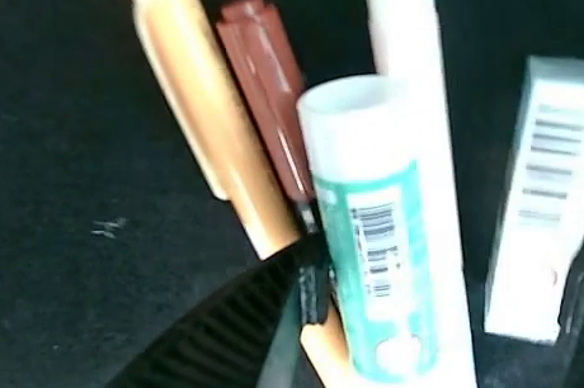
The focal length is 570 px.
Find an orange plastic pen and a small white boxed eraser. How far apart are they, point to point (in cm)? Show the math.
Orange plastic pen: at (189, 81), depth ≈ 11.7 cm
Small white boxed eraser: at (551, 195), depth ≈ 11.7 cm
Difference in the image plane ≈ 7.8 cm
Depth difference = 11.7 - 11.7 = 0.0 cm
Total distance = sqrt(difference in the image plane^2 + depth difference^2) = sqrt(7.8^2 + 0.0^2) = 7.8 cm
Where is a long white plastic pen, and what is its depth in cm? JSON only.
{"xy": [410, 56], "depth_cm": 11.0}
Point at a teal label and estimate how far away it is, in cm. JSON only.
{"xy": [373, 233], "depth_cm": 11.1}
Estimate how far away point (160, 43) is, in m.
0.11
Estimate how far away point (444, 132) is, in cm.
11.8
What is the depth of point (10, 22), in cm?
11.8
